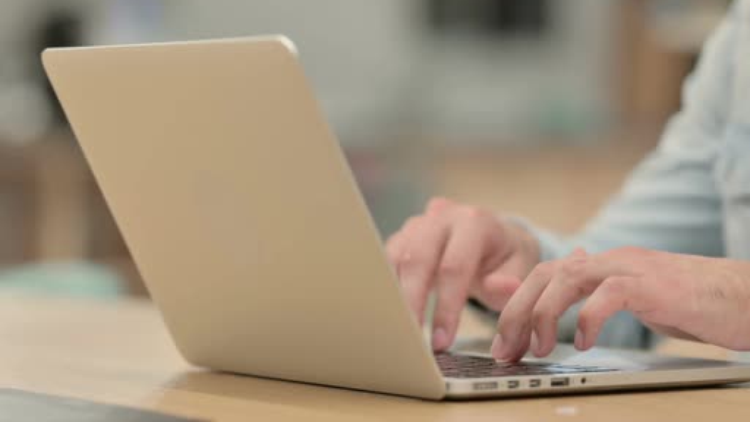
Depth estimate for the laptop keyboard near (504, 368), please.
The distance between the lens and the laptop keyboard near (504, 368) is 145.8 cm.
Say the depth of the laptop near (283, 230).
Measured from the camera, the laptop near (283, 230) is 135.5 cm away.
